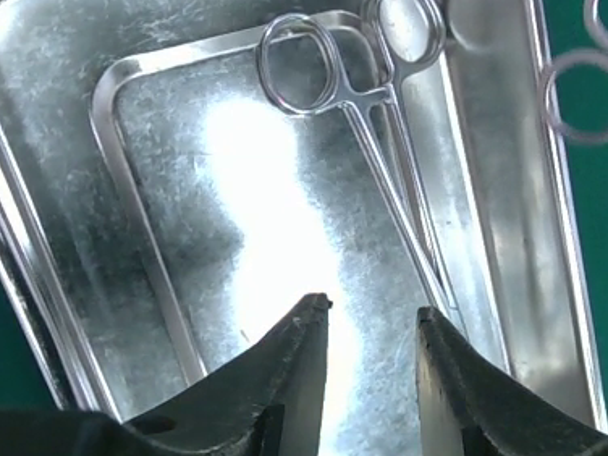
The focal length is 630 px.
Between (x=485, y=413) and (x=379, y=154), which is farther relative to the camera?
(x=379, y=154)

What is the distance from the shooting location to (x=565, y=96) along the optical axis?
0.24m

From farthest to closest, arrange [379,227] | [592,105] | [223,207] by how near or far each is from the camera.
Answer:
[592,105], [379,227], [223,207]

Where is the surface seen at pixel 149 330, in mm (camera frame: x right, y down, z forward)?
(-47, 31, 198)

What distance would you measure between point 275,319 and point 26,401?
0.251ft

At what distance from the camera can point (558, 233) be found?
20.2cm

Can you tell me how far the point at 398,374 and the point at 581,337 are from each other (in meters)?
0.07

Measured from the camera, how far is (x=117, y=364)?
19.6cm

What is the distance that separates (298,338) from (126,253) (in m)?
0.09

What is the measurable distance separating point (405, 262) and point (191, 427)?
0.16 m

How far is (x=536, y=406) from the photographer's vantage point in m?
0.08

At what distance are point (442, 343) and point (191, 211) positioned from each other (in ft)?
0.35

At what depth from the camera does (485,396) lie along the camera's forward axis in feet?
0.28

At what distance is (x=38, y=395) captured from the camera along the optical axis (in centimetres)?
18.9

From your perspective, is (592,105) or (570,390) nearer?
(570,390)

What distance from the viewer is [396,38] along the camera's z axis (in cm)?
21.5

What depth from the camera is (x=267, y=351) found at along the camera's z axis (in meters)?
0.11

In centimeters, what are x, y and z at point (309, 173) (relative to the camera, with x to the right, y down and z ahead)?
(0.2, -1.8, 21.0)

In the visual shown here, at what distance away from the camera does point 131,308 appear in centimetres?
19.5

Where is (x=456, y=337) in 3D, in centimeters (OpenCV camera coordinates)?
(2.8, 2.0, 11.3)

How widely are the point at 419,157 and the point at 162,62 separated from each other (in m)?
0.09

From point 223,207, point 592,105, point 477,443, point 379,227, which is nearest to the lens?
point 477,443

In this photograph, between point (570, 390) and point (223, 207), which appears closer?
point (223, 207)
